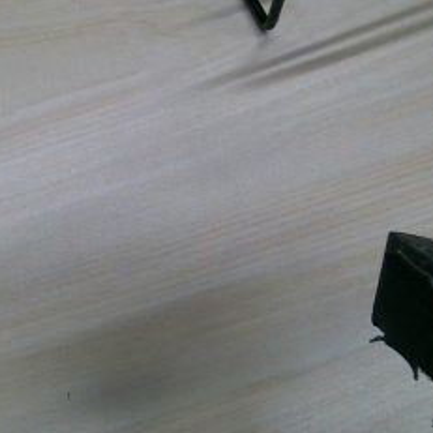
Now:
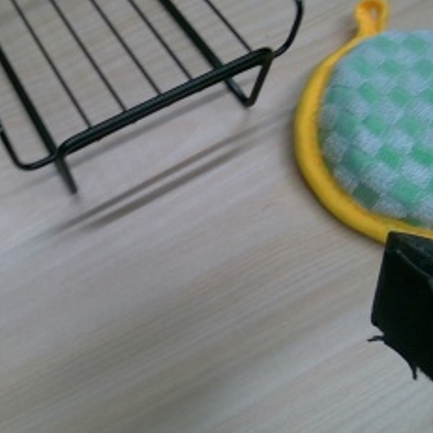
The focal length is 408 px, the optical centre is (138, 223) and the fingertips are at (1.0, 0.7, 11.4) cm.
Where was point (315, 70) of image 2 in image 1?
out of view
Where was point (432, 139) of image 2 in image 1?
out of view
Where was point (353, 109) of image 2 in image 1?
out of view
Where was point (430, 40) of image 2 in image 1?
out of view
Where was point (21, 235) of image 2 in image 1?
[197, 73]
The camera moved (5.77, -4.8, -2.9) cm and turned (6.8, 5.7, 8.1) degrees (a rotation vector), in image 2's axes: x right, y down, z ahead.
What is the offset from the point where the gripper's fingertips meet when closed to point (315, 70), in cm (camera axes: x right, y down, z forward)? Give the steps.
Match in image 1: out of view, so can't triangulate
Depth by eye ≈ 21.4 cm
Right of the camera = (x - centre x) × depth / focal length = (315 - 138) × 21.4 / 408 = 9.3 cm
Down from the camera = (y - centre y) × depth / focal length = (70 - 223) × 21.4 / 408 = -8.0 cm
From the fingertips = (right, down, depth) - fingertips = (9.3, -8.0, 21.4) - (1.0, 0.7, 11.4) = (8.3, -8.7, 10.0) cm
Would the fingertips close on that exact spot? no
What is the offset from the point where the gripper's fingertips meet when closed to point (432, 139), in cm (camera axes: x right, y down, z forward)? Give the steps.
Match in image 1: out of view, so can't triangulate
Depth by eye ≈ 18.3 cm
Right of the camera = (x - centre x) × depth / focal length = (432 - 138) × 18.3 / 408 = 13.2 cm
Down from the camera = (y - centre y) × depth / focal length = (139 - 223) × 18.3 / 408 = -3.8 cm
From the fingertips = (right, down, depth) - fingertips = (13.2, -3.8, 18.3) - (1.0, 0.7, 11.4) = (12.2, -4.5, 6.9) cm
Would the fingertips close on that exact spot? no
